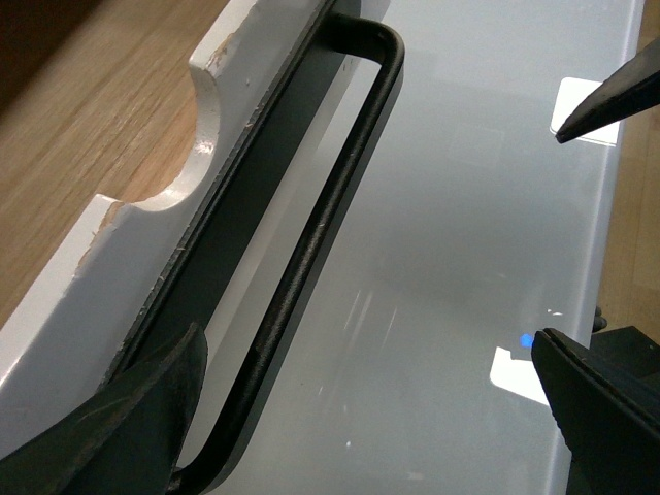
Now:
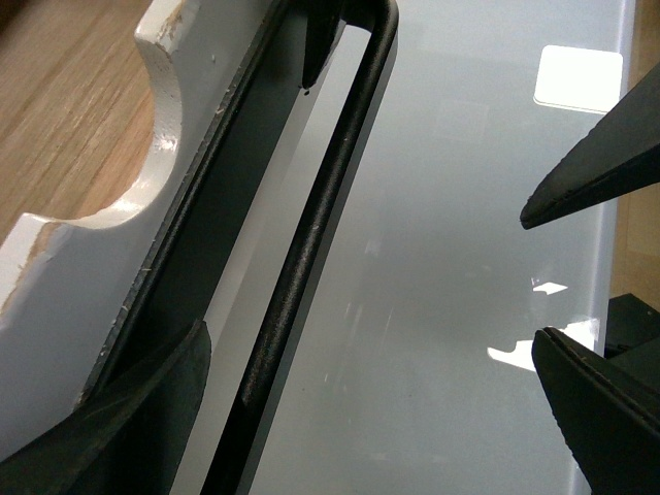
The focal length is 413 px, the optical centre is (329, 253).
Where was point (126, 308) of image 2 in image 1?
[162, 279]
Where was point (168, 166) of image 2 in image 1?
[205, 166]
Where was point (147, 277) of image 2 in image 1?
[181, 255]
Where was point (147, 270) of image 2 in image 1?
[182, 249]
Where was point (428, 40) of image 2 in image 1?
[442, 68]
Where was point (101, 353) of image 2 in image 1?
[141, 311]
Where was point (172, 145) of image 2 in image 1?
[209, 150]
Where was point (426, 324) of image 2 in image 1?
[422, 331]
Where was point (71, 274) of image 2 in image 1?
[127, 244]
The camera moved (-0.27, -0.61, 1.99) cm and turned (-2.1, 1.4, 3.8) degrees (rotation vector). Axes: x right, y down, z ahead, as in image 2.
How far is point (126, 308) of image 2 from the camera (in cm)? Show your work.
In image 1: (162, 279)
Lens distortion: small
Without the rotation = (162, 279) rotated by (2.1, -1.4, -3.8) degrees = (152, 275)
Parallax in y = 275 − 308 = -33 px
Pixels from centre = 275 − 253 = 22 px
Depth = (focal length × move down − pixels from centre × move ahead) / parallax = (413 × (-0.61) − 22 × 1.99) / (-33) = (-251.93 − 43.78) / (-33) = -295.71 / (-33) = 9.0 cm
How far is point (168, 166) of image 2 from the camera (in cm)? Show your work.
In image 1: (205, 166)
Lens distortion: small
Without the rotation = (205, 166) rotated by (2.1, -1.4, -3.8) degrees = (187, 158)
Parallax in x = 187 − 168 = 19 px
Pixels from centre = 187 − 329 = -142 px
Depth = (focal length × move right − pixels from centre × move ahead) / parallax = (413 × (-0.27) − (-142) × 1.99) / 19 = (-111.51 − (-282.58)) / 19 = 171.07 / 19 = 9.0 cm
